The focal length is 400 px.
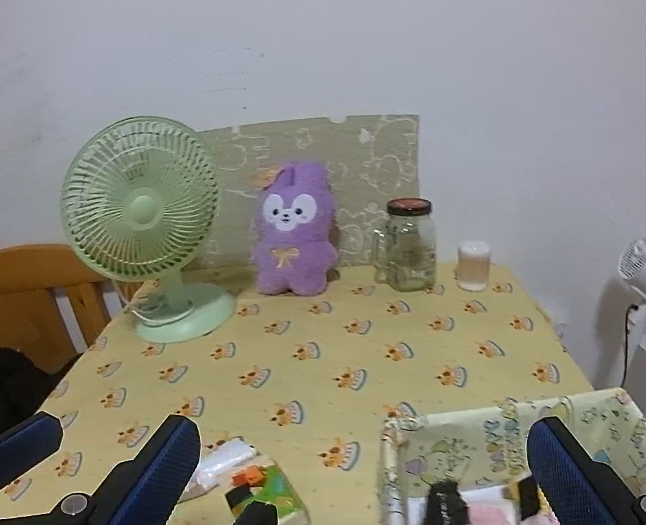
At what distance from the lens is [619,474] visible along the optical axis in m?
0.20

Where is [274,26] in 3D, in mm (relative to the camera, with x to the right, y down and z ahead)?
(-92, -409, 600)

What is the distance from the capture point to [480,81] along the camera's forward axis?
0.61 m

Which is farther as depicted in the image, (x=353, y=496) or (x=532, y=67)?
(x=532, y=67)

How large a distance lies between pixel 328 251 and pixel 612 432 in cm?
49.4

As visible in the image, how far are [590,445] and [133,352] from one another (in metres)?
0.58

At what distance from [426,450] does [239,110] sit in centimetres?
61.6

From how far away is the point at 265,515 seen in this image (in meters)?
0.09

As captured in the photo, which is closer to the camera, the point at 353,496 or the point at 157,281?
the point at 353,496

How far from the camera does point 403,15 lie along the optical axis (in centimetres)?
57.8

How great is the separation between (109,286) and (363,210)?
0.57 m

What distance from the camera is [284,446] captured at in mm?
352

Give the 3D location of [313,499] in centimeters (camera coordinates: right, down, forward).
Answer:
(-1.2, 19.7, 29.1)

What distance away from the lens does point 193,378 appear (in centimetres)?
46.8

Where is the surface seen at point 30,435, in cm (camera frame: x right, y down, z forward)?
(-12.1, 6.4, 11.8)

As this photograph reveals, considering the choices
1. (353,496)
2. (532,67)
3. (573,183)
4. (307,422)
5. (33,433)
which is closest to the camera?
(33,433)

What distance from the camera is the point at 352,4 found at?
577mm

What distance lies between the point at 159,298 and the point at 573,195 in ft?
2.57

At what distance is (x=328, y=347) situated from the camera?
504mm

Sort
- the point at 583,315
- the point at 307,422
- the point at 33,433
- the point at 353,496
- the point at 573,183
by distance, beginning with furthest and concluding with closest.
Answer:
1. the point at 583,315
2. the point at 573,183
3. the point at 307,422
4. the point at 353,496
5. the point at 33,433

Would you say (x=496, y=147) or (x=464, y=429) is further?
(x=496, y=147)

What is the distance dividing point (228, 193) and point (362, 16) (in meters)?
0.40

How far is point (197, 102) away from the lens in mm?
656
